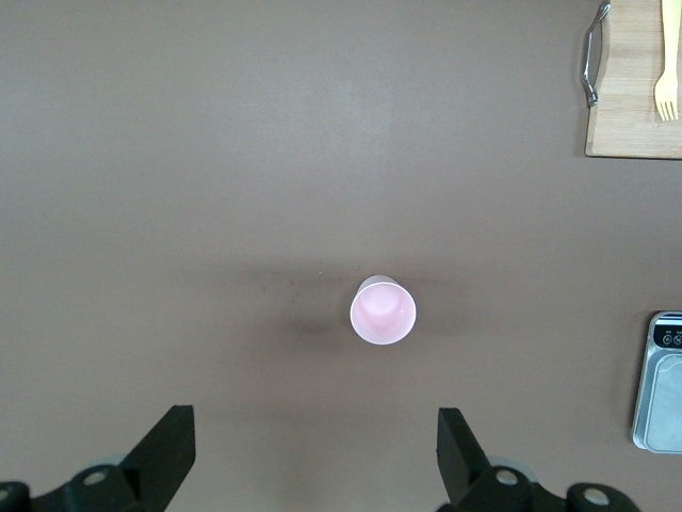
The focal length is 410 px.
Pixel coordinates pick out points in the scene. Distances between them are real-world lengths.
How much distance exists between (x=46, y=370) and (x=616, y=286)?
32.12 inches

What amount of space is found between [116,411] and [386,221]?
48.0 centimetres

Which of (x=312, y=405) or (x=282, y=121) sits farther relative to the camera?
(x=312, y=405)

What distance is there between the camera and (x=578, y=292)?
565 mm

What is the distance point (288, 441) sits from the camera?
0.61 metres

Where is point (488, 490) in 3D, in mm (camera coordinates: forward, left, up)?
(100, -35, -56)

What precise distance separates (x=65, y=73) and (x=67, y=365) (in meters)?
0.40

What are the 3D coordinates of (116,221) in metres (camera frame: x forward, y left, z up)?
(0.556, 0.308, 0.053)

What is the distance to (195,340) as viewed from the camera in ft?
1.91

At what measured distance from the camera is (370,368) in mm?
588

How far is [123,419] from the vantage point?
1.983 feet

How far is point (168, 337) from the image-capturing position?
0.58 m

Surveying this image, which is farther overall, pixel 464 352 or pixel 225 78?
pixel 464 352

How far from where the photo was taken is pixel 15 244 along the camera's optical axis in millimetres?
562

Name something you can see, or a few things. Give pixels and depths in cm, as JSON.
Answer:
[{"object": "cup", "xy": [383, 314], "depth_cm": 56.0}]

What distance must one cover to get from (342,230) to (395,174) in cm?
10.2

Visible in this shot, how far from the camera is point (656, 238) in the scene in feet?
1.81
